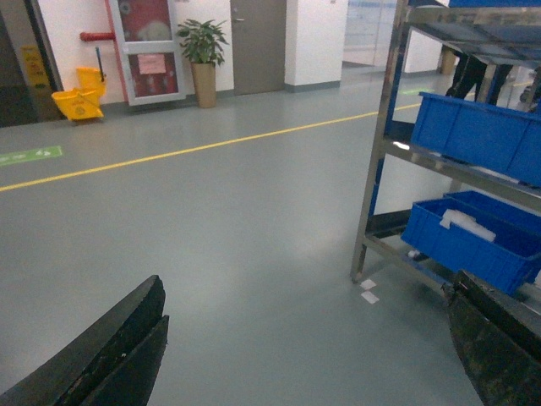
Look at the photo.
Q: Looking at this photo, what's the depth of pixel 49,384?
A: 2.6 inches.
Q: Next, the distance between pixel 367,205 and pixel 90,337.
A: 52.9 inches.
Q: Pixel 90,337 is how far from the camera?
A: 3.0 inches.
